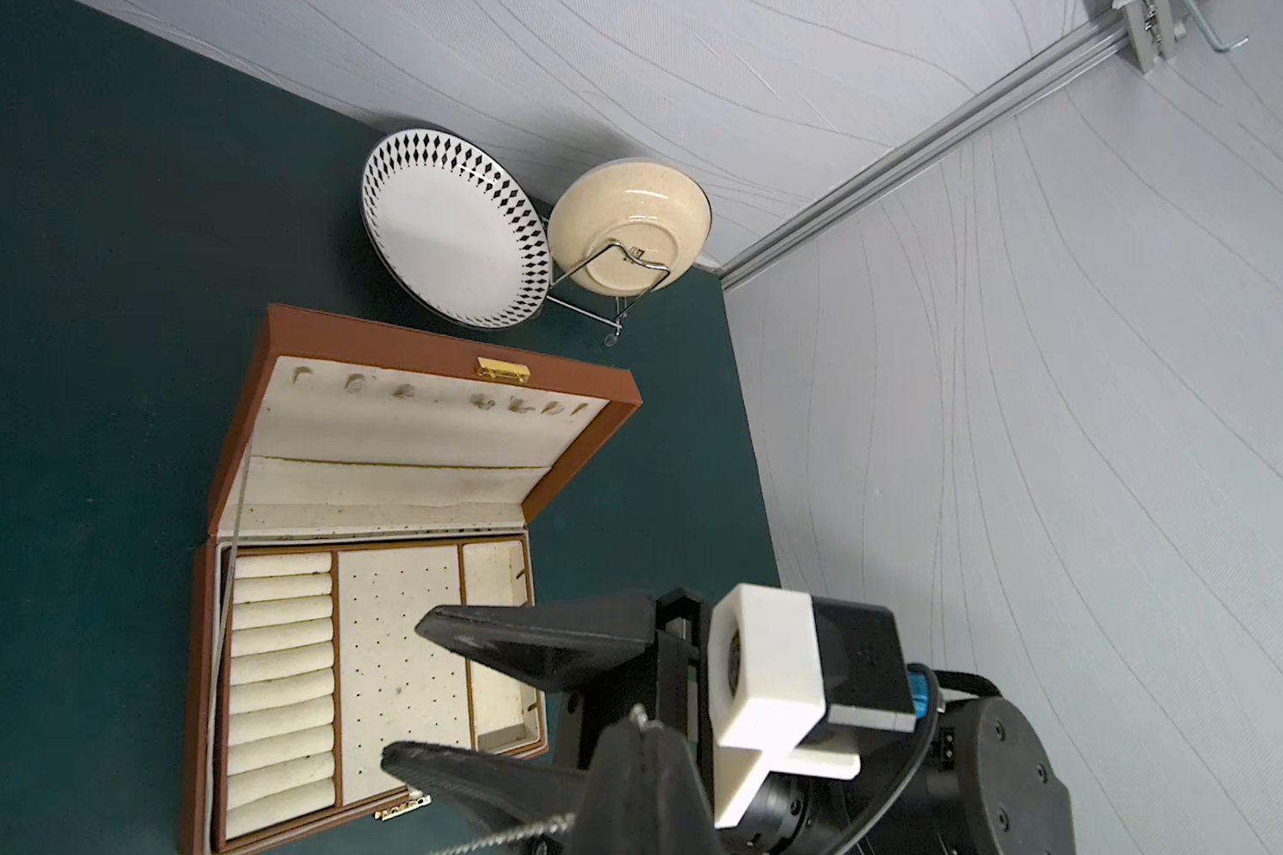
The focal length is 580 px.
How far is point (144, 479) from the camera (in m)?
0.386
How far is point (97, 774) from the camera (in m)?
0.334
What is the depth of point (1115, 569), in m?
0.598
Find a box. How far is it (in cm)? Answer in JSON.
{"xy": [404, 445], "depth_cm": 38.5}
